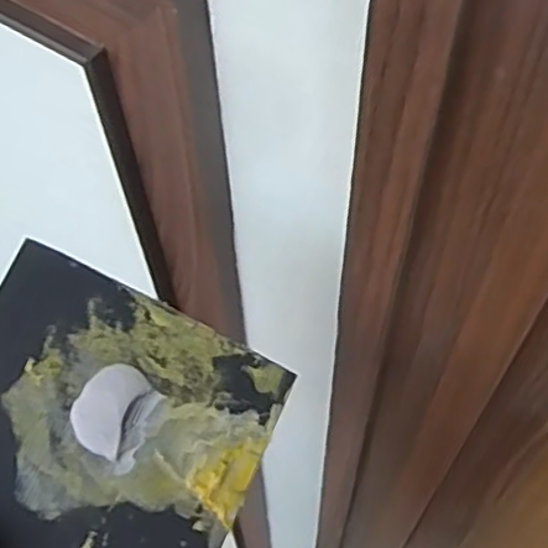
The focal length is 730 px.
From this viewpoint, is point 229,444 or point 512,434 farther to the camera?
point 512,434

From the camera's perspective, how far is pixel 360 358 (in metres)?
0.468

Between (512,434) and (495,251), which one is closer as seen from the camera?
(495,251)

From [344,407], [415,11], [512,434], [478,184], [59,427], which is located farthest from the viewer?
[344,407]

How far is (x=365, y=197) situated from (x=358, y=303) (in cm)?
9.2

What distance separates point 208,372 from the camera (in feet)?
1.199

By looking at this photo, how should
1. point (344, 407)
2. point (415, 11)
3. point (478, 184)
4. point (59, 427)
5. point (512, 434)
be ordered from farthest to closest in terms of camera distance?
point (344, 407)
point (512, 434)
point (59, 427)
point (478, 184)
point (415, 11)

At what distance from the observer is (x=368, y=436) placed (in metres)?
0.613

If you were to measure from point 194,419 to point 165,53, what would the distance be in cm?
20.4

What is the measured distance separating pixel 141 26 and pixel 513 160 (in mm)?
230

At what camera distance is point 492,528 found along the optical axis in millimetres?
738

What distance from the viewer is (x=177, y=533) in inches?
13.65

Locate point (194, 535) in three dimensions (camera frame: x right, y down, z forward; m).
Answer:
(-0.038, 0.125, 0.347)

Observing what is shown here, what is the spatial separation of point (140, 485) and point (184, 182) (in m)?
0.240

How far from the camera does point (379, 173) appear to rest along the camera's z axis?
32.3 centimetres

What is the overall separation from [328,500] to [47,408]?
18.58 inches

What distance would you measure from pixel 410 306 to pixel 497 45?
0.187 meters

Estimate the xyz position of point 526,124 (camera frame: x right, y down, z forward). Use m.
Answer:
(0.096, -0.057, 0.275)

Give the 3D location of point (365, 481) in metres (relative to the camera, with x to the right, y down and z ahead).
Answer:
(0.088, 0.199, 0.687)

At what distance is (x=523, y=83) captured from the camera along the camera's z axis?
0.859ft

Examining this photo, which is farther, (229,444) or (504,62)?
(229,444)

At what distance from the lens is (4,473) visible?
35.3cm

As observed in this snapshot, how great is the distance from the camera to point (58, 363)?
361mm
